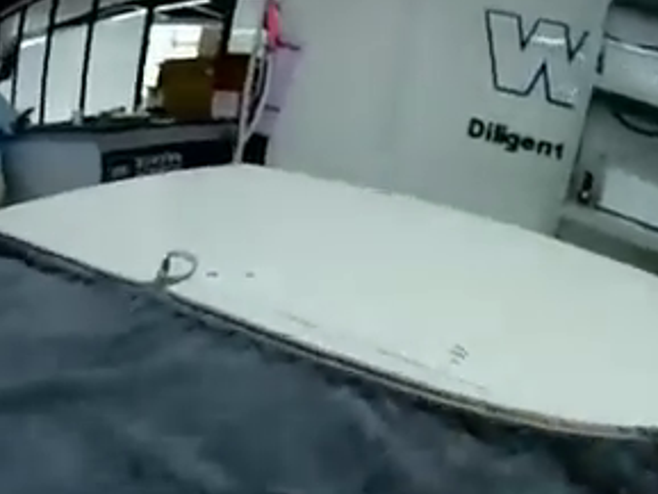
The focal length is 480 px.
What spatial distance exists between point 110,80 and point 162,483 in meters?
5.118

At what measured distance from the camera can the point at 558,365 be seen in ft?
1.121

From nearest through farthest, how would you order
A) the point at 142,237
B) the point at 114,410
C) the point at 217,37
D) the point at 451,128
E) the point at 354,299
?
the point at 114,410 → the point at 354,299 → the point at 142,237 → the point at 451,128 → the point at 217,37

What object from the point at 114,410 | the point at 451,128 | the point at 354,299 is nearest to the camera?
the point at 114,410

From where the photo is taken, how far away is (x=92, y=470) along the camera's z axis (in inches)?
7.23

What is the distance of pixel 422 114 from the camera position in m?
2.557

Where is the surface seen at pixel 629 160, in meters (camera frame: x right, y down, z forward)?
(1.475, -0.520, 2.086)

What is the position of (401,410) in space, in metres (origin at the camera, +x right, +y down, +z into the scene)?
(0.039, 0.089, 0.249)

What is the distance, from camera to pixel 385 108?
102.58 inches

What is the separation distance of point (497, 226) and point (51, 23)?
6.165 meters

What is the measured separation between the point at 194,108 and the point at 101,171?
1293 millimetres

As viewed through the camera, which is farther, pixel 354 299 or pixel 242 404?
pixel 354 299

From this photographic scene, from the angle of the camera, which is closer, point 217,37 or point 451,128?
point 451,128

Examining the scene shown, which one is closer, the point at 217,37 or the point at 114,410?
the point at 114,410

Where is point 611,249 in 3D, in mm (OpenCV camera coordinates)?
(1405, -50, 2145)

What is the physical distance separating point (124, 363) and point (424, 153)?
98.00 inches

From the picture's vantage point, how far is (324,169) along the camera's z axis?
2771 millimetres

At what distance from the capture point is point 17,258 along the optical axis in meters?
0.407

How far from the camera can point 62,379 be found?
9.66 inches

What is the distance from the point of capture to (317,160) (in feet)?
9.096

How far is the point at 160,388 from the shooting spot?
0.814 feet

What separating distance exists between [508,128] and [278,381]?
2435mm

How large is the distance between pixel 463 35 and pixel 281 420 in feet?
8.500
